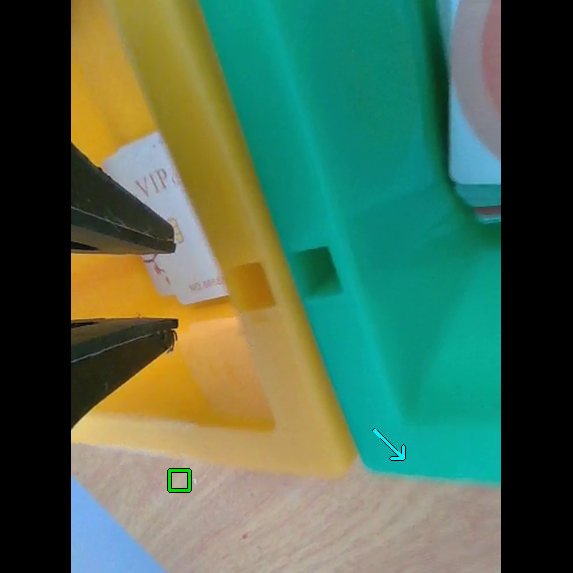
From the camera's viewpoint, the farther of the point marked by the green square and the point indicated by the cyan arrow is the point marked by the green square.
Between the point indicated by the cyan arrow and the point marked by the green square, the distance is 22.1 cm.
